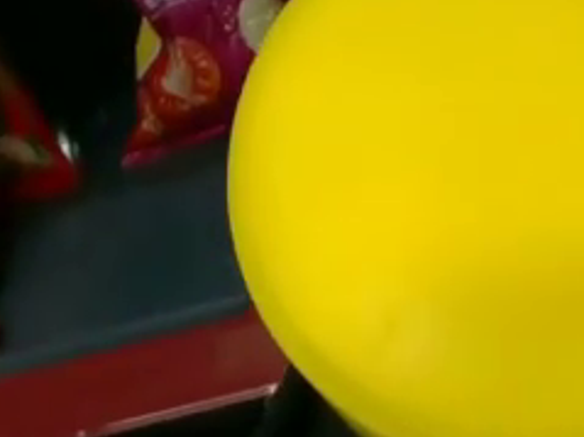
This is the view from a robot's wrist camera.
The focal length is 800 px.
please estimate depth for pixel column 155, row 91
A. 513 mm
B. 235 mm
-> A.
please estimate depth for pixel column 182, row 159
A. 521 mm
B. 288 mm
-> A.
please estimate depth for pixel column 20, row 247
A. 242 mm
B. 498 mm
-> B.
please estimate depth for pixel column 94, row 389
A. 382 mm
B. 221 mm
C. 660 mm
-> A.
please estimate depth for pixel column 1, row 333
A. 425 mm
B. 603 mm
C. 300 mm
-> A.
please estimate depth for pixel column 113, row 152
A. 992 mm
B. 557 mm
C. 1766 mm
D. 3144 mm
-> B.
